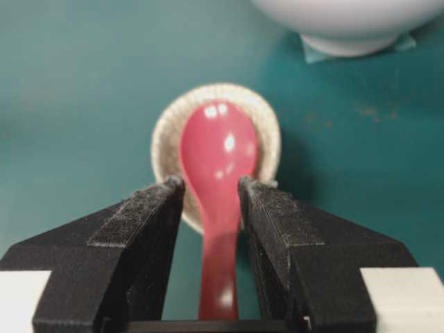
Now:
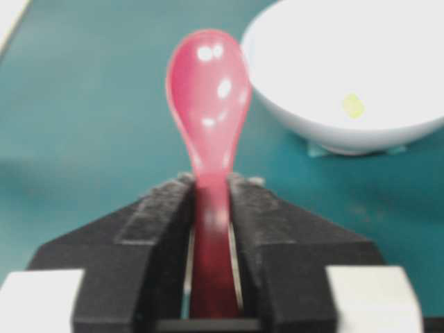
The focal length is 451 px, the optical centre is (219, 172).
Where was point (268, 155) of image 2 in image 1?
[260, 67]
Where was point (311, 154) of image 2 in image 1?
[309, 60]
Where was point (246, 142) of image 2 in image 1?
[234, 56]
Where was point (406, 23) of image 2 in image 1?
out of view
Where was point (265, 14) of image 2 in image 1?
out of view
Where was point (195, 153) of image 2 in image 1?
moved
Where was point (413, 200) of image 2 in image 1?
[429, 94]
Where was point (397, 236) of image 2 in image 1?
[415, 134]
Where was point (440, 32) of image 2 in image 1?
out of view
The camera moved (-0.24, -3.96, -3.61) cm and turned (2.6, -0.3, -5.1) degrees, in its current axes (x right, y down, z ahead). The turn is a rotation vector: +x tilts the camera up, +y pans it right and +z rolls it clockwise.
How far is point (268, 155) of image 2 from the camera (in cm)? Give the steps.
Match in image 1: (260, 67)
Lens distortion: small
Corrected for the turn = (260, 67) rotated by (-2.6, 0.3, 5.1) degrees = (270, 92)
Shift in y = 92 - 155 = -63 px
Pixels from centre = 92 - 172 = -80 px
Depth = (focal length * move down - pixels from centre * move ahead) / shift = (451 * (-3.96) - (-80) * (-3.61)) / (-63) = (-1785.96 - 288.8) / (-63) = -2074.76 / (-63) = 32.9 cm
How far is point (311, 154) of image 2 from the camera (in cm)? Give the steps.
Match in image 1: (309, 60)
Lens distortion: small
Corrected for the turn = (309, 60) rotated by (-2.6, 0.3, 5.1) degrees = (319, 90)
Shift in y = 90 - 154 = -64 px
Pixels from centre = 90 - 172 = -82 px
Depth = (focal length * move down - pixels from centre * move ahead) / shift = (451 * (-3.96) - (-82) * (-3.61)) / (-64) = (-1785.96 - 296.02) / (-64) = -2081.98 / (-64) = 32.5 cm
